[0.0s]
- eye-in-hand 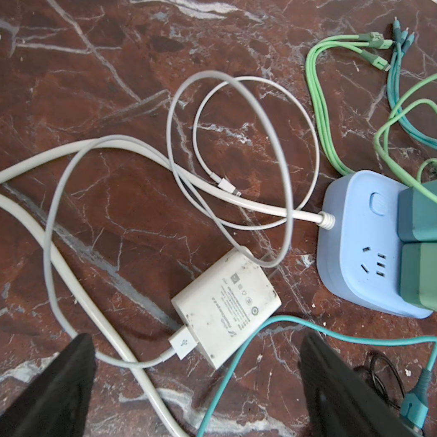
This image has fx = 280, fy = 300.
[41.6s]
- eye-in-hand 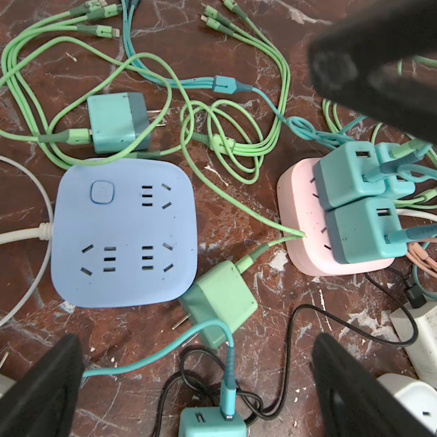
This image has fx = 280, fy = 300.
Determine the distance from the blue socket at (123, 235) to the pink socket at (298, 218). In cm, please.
Approximately 14.2 centimeters
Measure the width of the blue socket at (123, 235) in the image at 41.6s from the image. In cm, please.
Approximately 9.8 centimeters
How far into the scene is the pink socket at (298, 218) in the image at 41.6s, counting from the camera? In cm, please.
Approximately 23.7 centimeters
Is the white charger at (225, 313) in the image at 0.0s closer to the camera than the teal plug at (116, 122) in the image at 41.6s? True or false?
True
